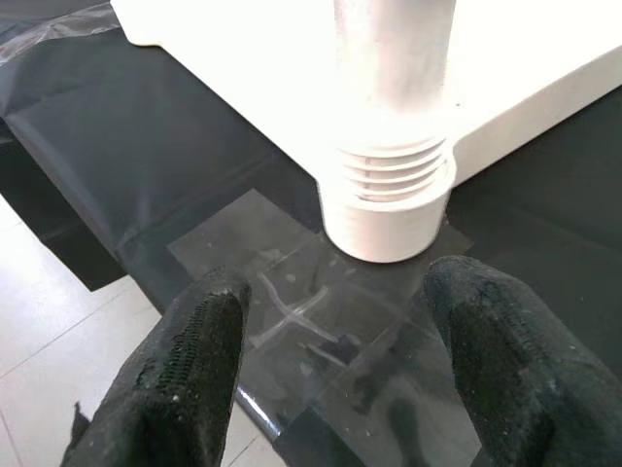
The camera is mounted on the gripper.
Estimate the real-world distance between the point at (323, 274) and the point at (530, 332). I need it in centimetres.

15.4

What's the distance from my viewpoint to the point at (484, 283) in centimetres?

7.7

Quick one: depth of the point at (530, 332) in centimetres?

6.5

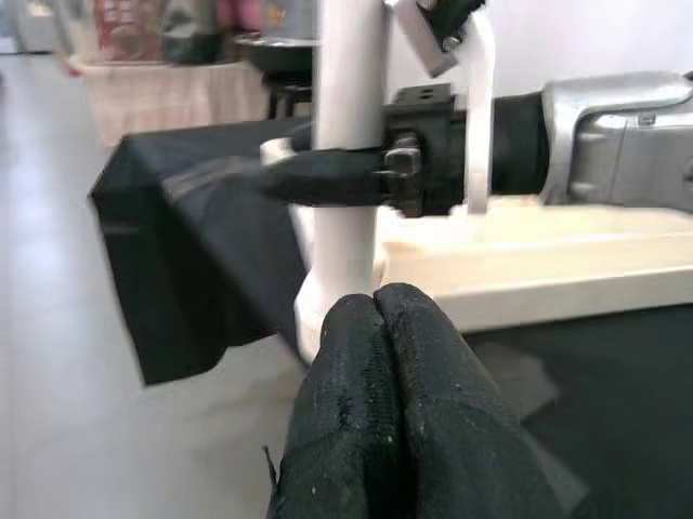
Estimate the real-world distance between the point at (117, 105) and the point at (105, 88). I need it in centimetres.

4.4

What's the distance from my viewpoint to the point at (178, 68) in centimetres?

108.5

Quick one: depth of the point at (599, 294) in centimetres?

28.0

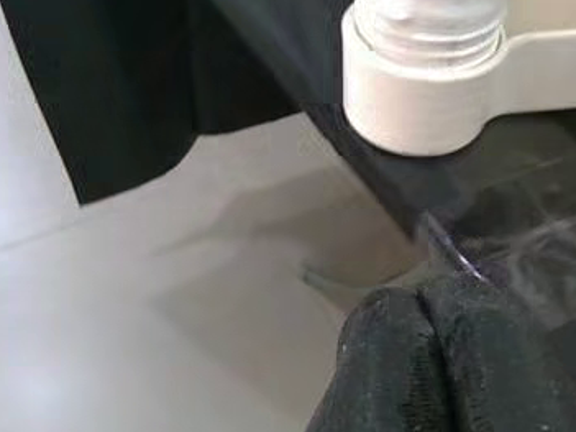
Estimate the real-world distance between the point at (25, 299) and the point at (483, 225). I need it in centimetres.

82.9

What's the distance from my viewpoint to the point at (483, 225) in centimetres?

22.1

Quick one: depth of the point at (25, 299) in centimetres?

93.1

